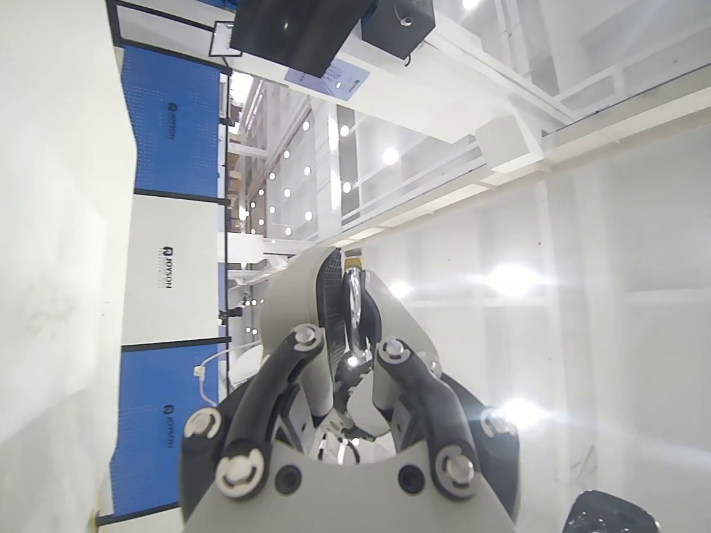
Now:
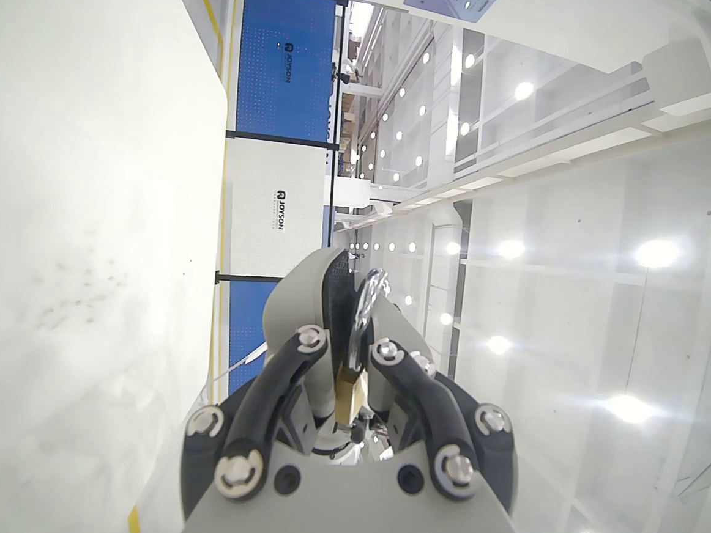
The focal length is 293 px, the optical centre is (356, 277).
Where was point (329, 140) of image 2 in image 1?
[220, 196]
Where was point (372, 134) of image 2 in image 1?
[260, 192]
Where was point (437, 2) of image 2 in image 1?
[313, 81]
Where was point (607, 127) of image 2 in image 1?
[456, 184]
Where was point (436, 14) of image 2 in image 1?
[313, 91]
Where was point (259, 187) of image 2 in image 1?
[141, 244]
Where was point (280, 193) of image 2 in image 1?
[166, 249]
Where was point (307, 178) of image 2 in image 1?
[197, 234]
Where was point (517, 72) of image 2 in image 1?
[384, 141]
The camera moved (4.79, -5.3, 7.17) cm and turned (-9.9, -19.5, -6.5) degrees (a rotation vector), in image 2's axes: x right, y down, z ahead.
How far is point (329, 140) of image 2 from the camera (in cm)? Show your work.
Same point in image 1: (220, 196)
Lens distortion: small
Corrected for the turn = (220, 196) rotated by (9.9, 19.5, 6.5) degrees = (336, 139)
Shift in x = 336 - 329 = 7 px, too small to triangulate
Estimated depth: about 302.2 cm
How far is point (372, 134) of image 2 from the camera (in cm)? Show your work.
Same point in image 1: (260, 192)
Lens distortion: small
Corrected for the turn = (260, 192) rotated by (9.9, 19.5, 6.5) degrees = (373, 134)
Shift in x = 373 - 372 = 1 px, too small to triangulate
Estimated depth: about 1153.5 cm
